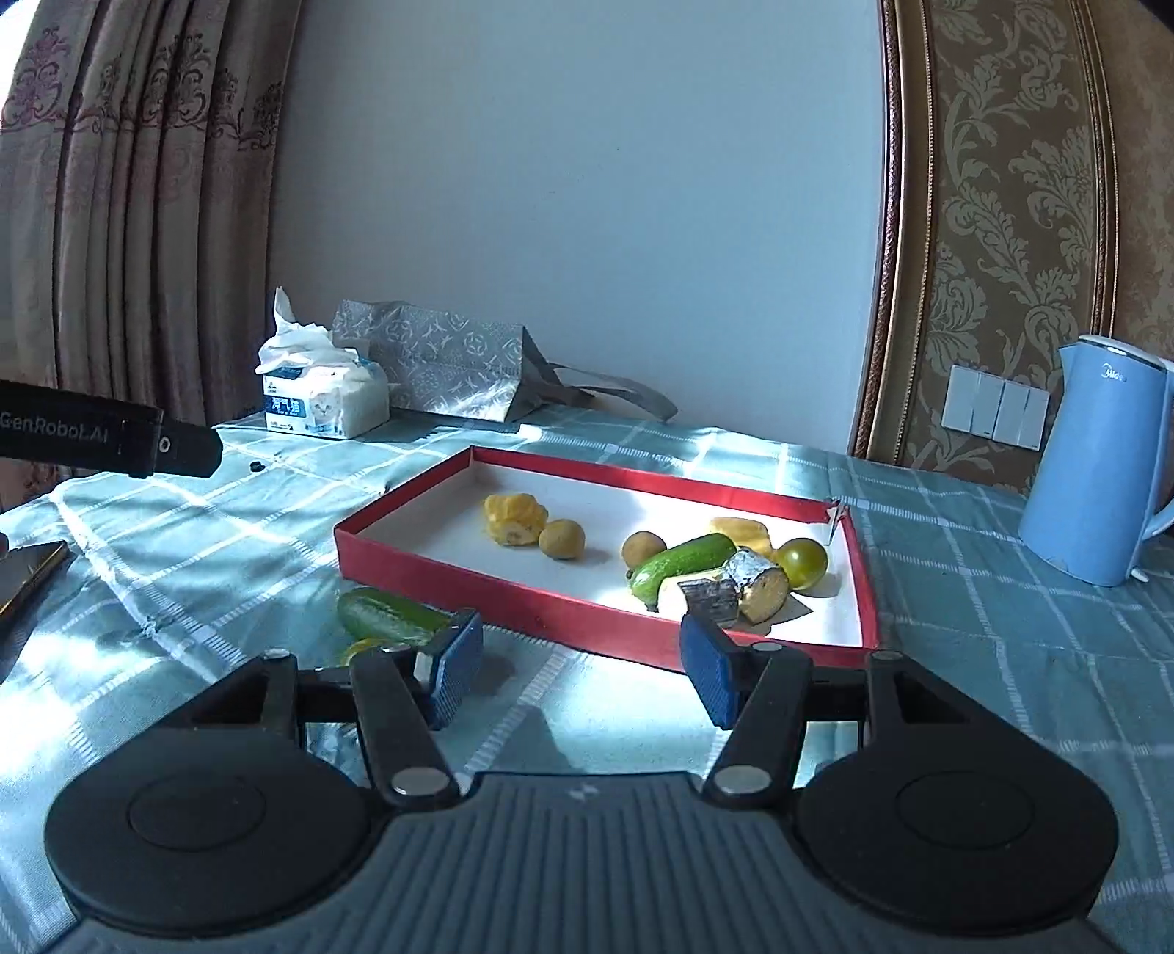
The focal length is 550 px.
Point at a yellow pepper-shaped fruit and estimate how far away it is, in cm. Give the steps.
Pixel: (515, 518)
Opposite edges: (486, 521), (546, 518)
Apparent span = √((546 − 486)² + (521 − 518)²) = 60 px
Actual span ≈ 4.1 cm
Distance from the camera = focal length × actual span / apparent span = 550 × 4.1 / 60 = 37.6 cm
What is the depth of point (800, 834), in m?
0.05
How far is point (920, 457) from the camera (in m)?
0.67
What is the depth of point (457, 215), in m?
0.89
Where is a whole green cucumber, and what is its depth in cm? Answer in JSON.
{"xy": [698, 555], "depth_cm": 31.6}
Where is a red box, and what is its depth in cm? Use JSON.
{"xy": [580, 624], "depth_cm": 26.7}
